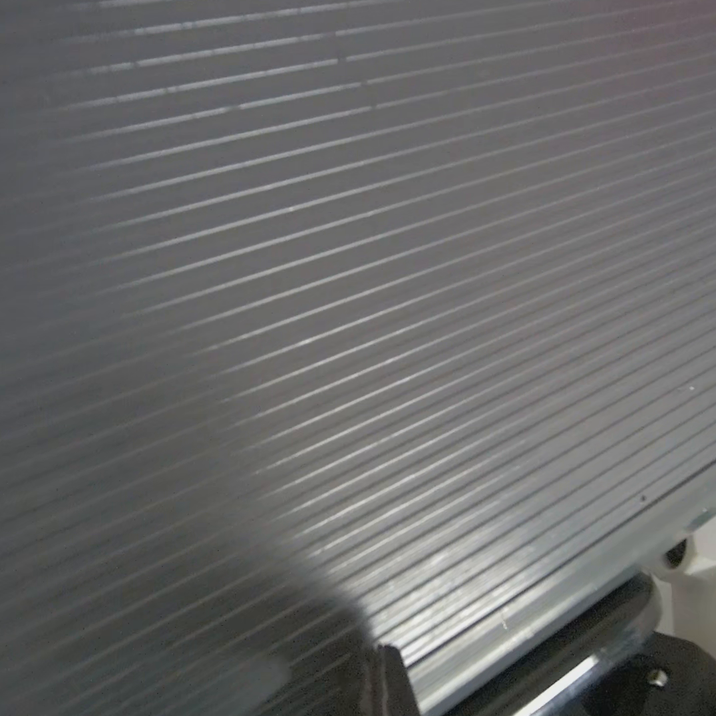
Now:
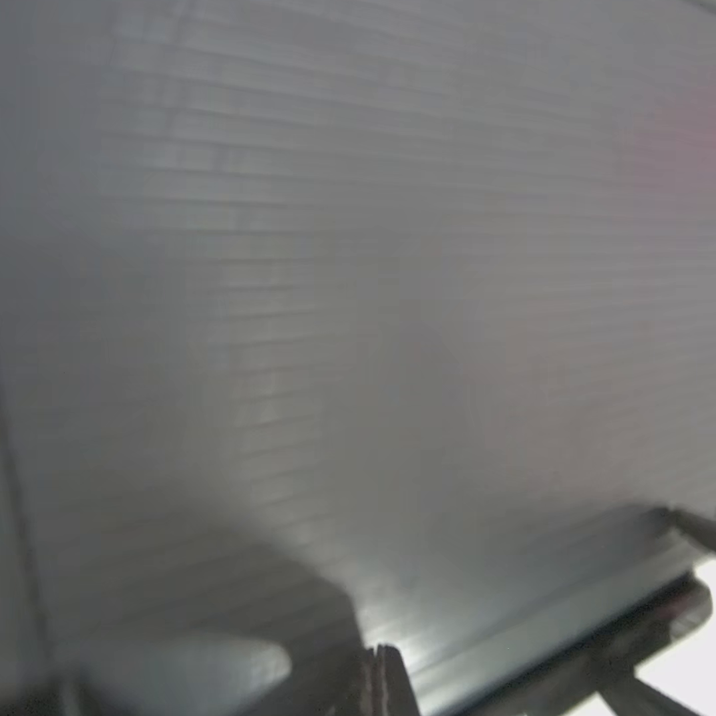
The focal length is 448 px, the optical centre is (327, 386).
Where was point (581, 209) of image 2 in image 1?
[247, 157]
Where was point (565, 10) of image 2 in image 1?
out of view
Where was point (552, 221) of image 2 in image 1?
[190, 190]
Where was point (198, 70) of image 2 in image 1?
out of view
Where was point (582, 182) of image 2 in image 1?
[239, 118]
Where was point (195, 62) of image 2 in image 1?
out of view
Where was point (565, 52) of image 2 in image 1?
out of view
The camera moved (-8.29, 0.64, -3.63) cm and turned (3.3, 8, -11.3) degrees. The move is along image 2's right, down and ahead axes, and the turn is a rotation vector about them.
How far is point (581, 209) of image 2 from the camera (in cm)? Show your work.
Match in image 1: (247, 157)
Lens distortion: small, but non-square pixels can throw off triangulation
Depth by eye ≈ 11.5 cm
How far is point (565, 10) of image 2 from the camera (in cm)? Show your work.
Match in image 1: out of view, so can't triangulate
Depth by eye ≈ 11.4 cm
